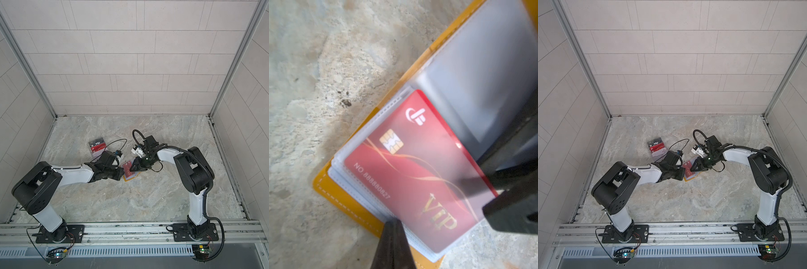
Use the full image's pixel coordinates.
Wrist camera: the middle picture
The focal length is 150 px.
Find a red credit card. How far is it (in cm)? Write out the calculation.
Pixel: (408, 177)
Endpoints: (373, 119), (474, 225)
Apparent span = sqrt((474 - 373)^2 + (225 - 119)^2) = 146 px
Real span: about 8.5 cm
Depth = focal length * real span / apparent span = 150 * 8.5 / 146 = 8.7 cm
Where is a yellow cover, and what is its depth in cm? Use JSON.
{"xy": [343, 202], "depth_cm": 8.7}
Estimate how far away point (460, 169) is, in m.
0.083
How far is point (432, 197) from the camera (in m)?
0.086
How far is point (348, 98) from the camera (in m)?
0.097
